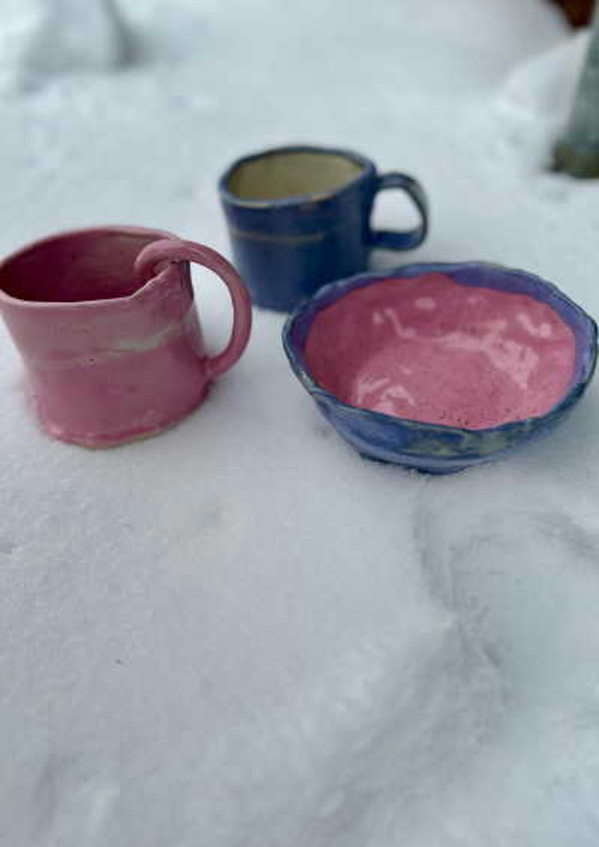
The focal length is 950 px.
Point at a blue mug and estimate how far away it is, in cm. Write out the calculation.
Pixel: (307, 220)
Opposite edges: (231, 238), (423, 192)
Size in the image = sqrt((423 - 231)**2 + (238 - 192)**2) = 197 px
True size ~ 11.7 cm
Distance = focal length * true size / size in the image = 950 * 11.7 / 197 = 56.4 cm
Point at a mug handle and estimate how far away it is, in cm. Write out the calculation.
Pixel: (223, 273)
Opposite edges: (165, 238), (246, 346)
Size in the image = sqrt((246 - 165)**2 + (346 - 238)**2) = 135 px
True size ~ 6.9 cm
Distance = focal length * true size / size in the image = 950 * 6.9 / 135 = 48.6 cm
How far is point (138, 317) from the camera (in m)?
0.471
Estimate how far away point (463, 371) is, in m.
0.516
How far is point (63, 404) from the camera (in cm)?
49.8
